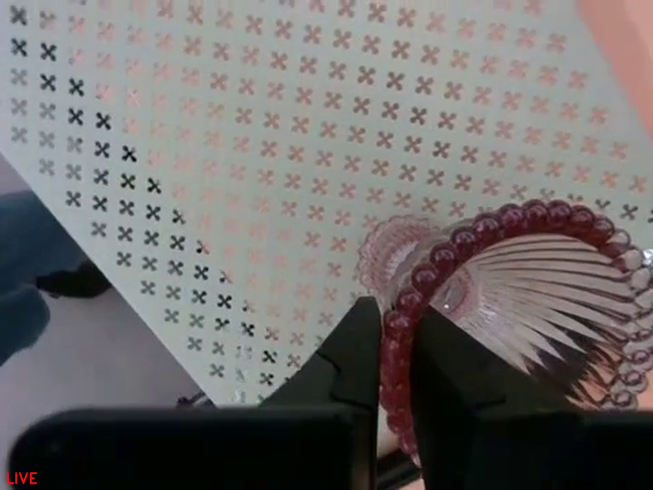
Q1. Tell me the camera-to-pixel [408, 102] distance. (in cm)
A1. 17 cm

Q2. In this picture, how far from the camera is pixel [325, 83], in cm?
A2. 17 cm

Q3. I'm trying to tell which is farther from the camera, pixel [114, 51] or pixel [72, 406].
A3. pixel [72, 406]

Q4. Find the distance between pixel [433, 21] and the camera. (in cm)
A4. 16 cm

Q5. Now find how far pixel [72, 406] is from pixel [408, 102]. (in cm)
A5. 154 cm

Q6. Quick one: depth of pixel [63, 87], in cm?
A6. 18 cm

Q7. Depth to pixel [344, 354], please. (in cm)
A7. 7 cm

